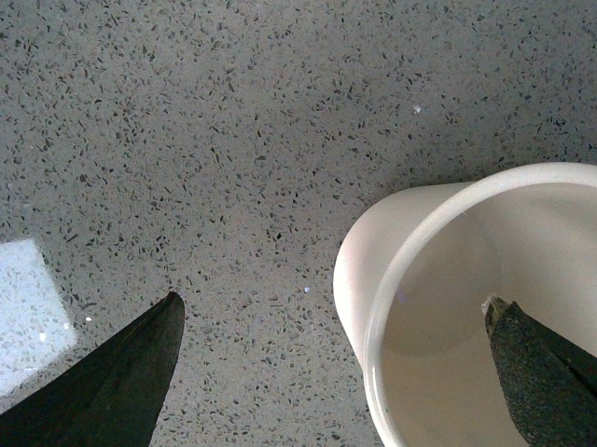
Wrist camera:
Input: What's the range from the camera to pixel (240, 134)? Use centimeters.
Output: 16.5 cm
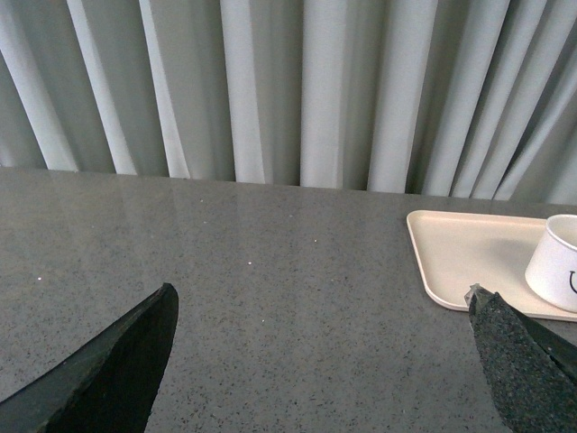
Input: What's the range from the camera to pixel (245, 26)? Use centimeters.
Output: 54.5 cm
